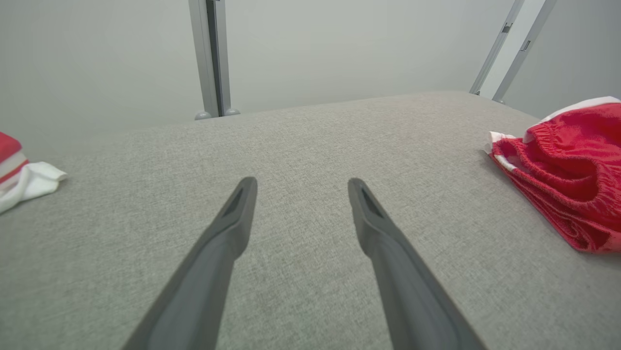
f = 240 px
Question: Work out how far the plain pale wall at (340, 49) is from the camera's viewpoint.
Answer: 62 cm

